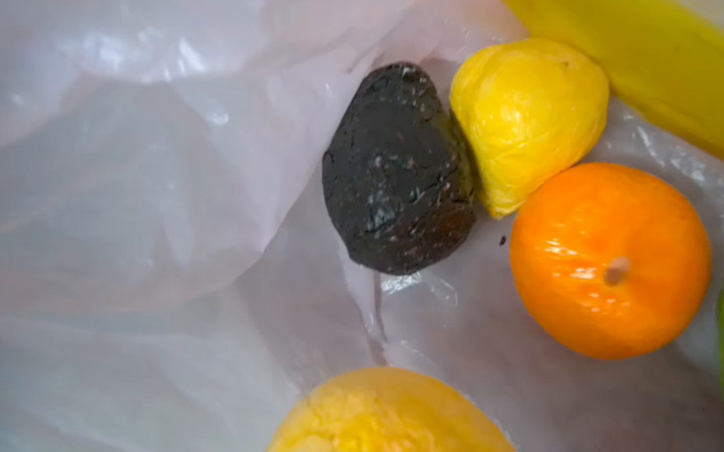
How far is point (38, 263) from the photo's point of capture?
0.834 ft

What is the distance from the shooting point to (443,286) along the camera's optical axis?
19.1 cm

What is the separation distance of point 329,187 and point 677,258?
0.391ft

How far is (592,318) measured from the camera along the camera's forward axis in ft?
0.439

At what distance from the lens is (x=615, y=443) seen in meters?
0.161

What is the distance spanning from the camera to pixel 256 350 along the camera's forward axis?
0.208 meters

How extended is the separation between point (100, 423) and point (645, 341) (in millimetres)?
244

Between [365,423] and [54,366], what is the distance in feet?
0.756

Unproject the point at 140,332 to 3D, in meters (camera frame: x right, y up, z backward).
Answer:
(-0.111, -0.051, -0.228)

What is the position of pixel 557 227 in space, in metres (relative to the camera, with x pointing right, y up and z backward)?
(0.065, -0.001, -0.144)

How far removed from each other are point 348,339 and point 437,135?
0.094 meters

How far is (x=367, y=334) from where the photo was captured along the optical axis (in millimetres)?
196

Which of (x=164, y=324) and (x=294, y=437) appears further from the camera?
(x=164, y=324)

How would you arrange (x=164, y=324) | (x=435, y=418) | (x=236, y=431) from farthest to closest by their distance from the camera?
(x=164, y=324) > (x=236, y=431) > (x=435, y=418)

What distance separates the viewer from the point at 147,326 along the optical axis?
0.745ft

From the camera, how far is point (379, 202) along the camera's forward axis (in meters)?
0.149

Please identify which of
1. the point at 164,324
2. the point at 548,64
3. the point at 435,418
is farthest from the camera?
the point at 164,324

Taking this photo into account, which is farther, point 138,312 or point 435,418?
point 138,312

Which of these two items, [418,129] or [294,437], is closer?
[294,437]

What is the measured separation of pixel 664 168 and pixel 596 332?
0.083 meters

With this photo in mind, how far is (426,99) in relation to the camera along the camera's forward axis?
6.40 inches

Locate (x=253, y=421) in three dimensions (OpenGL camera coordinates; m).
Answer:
(-0.049, -0.084, -0.202)

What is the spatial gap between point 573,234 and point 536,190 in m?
0.024
